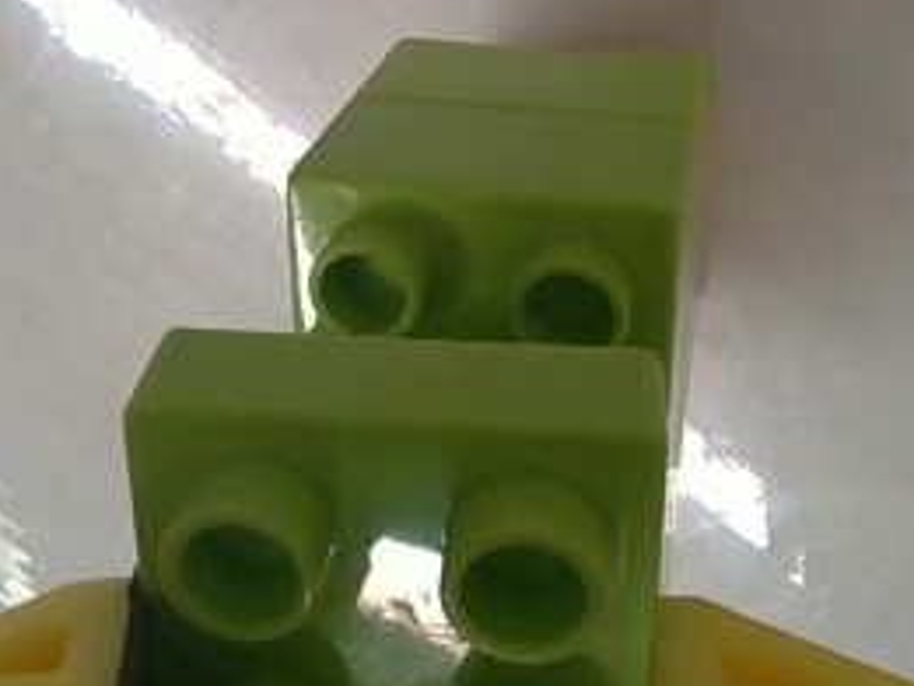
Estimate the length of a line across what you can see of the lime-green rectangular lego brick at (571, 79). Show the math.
Physical size ≈ 3.3 cm
Edge pixels: (378, 66), (710, 90)
Apparent size = √((710 - 378)² + (90 - 66)²) = 333 px
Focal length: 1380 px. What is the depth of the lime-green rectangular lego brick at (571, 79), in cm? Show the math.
Depth = focal length × physical size / apparent size = 1380 × 3.3 / 333 = 13.7 cm
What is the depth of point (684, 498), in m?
0.20
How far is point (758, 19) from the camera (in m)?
0.17
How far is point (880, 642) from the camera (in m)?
0.20
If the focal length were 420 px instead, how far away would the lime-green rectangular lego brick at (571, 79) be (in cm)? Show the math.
Depth = focal length × physical size / apparent size = 420 × 3.3 / 333 = 4.2 cm
